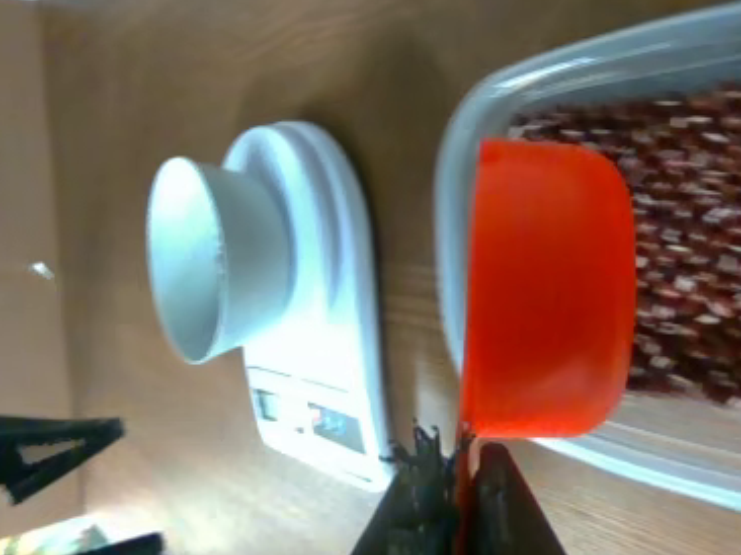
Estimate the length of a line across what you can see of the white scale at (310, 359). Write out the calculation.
Real size ≈ 22.0 cm
Opposite edges: (289, 121), (325, 470)
Size in pixels = √((325 − 289)² + (470 − 121)²) = 351 px
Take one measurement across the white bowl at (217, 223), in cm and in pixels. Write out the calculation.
Real size ≈ 10.2 cm
Opposite edges: (214, 166), (225, 350)
Size in pixels = √((225 − 214)² + (350 − 166)²) = 184 px
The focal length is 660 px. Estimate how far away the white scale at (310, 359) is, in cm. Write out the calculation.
Distance = focal length × real size ÷ size in pixels = 660 × 22.0 ÷ 351 = 41.4 cm
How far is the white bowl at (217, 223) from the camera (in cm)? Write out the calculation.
Distance = focal length × real size ÷ size in pixels = 660 × 10.2 ÷ 184 = 36.6 cm
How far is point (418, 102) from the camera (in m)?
0.351
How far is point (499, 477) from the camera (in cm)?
7.9
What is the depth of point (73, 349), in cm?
100.4
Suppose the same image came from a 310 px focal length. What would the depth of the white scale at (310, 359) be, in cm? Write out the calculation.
Distance = focal length × real size ÷ size in pixels = 310 × 22.0 ÷ 351 = 19.4 cm
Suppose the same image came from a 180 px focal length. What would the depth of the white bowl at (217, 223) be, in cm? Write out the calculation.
Distance = focal length × real size ÷ size in pixels = 180 × 10.2 ÷ 184 = 10.0 cm
